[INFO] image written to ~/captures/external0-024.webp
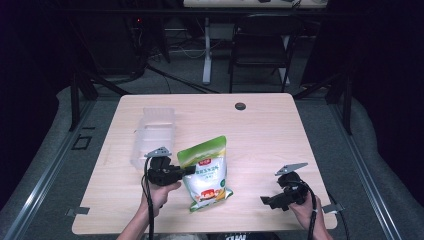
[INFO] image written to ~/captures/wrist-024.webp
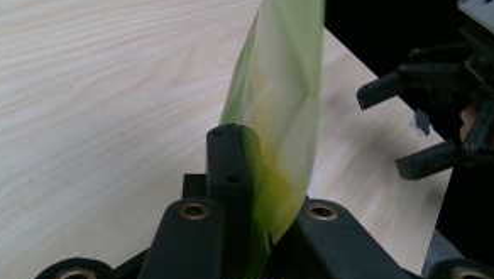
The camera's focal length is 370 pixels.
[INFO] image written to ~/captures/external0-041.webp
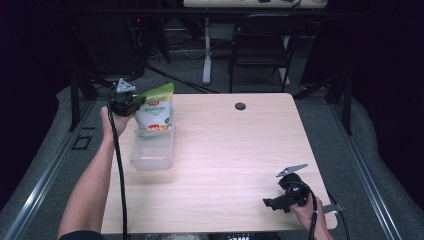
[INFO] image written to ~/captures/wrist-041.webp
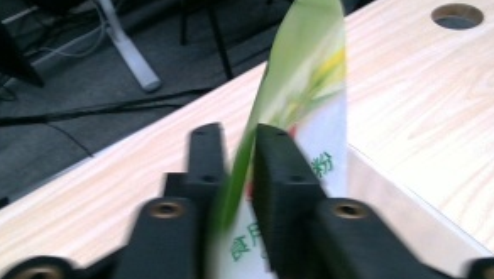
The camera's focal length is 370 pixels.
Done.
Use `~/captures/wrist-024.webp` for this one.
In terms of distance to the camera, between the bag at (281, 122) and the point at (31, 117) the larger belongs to the point at (31, 117).
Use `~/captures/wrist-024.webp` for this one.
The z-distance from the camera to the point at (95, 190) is 0.199 metres.
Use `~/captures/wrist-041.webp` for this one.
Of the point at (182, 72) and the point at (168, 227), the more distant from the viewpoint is the point at (182, 72).
